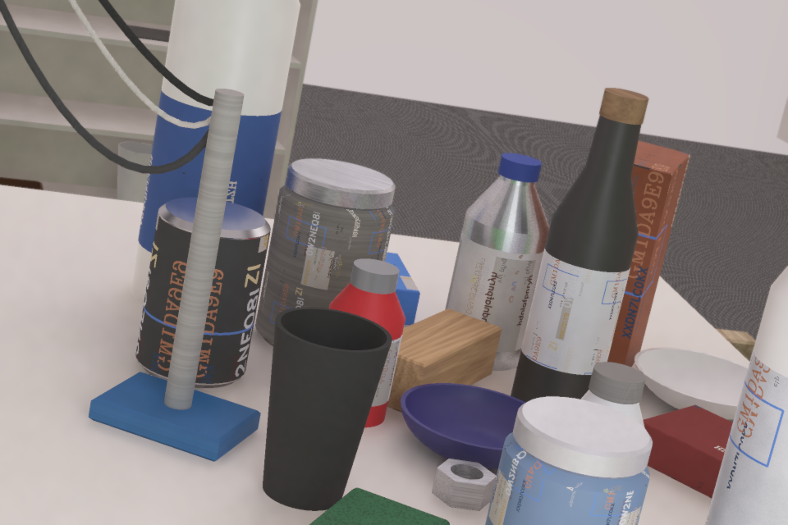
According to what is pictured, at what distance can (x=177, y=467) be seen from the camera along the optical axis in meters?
0.960

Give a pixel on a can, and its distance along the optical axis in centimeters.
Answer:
[225, 294], 105.8 centimeters

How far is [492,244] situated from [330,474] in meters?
0.307

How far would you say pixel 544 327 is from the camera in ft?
3.688

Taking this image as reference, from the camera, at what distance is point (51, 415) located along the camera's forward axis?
3.264 ft

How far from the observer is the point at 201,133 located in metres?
1.158

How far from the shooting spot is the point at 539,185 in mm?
4898

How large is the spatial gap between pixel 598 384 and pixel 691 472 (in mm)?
187

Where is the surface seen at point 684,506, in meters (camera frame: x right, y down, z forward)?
(0.185, 0.155, 1.049)

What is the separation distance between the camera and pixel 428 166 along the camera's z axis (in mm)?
4854

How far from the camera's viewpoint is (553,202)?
186.62 inches

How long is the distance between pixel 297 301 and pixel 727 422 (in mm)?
308

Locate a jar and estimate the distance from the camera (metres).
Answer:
(571, 466), 0.816 metres

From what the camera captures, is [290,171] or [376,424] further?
[290,171]

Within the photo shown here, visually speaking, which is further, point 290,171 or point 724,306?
point 724,306

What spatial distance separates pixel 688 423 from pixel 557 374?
0.307ft

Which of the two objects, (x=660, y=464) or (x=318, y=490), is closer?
(x=318, y=490)

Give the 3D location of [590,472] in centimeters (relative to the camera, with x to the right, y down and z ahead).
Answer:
(9.7, 10.4, 81.6)

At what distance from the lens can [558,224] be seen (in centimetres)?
111.1
